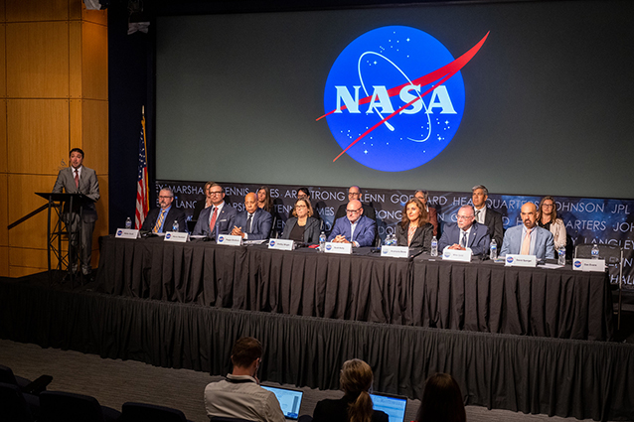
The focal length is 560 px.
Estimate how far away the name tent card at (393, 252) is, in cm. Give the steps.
Endpoints: (380, 251), (409, 252)
True size ~ 24.3 cm
Apparent size = sqrt((409 - 380)**2 + (252 - 251)**2) = 29 px
Distance from the camera = focal length * true size / apparent size = 560 * 24.3 / 29 = 469.2 cm
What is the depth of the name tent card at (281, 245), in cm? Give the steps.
Endpoints: (268, 244), (294, 245)
True size ~ 23.8 cm
Apparent size = sqrt((294 - 268)**2 + (245 - 244)**2) = 26 px
Distance from the camera = focal length * true size / apparent size = 560 * 23.8 / 26 = 512.6 cm
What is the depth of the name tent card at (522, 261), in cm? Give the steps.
Endpoints: (505, 260), (536, 261)
True size ~ 25.1 cm
Apparent size = sqrt((536 - 505)**2 + (261 - 260)**2) = 31 px
Distance from the camera = focal length * true size / apparent size = 560 * 25.1 / 31 = 453.4 cm
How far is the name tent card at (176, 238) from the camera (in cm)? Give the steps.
Endpoints: (164, 236), (188, 237)
True size ~ 23.3 cm
Apparent size = sqrt((188 - 164)**2 + (237 - 236)**2) = 24 px
Distance from the camera = focal length * true size / apparent size = 560 * 23.3 / 24 = 543.7 cm
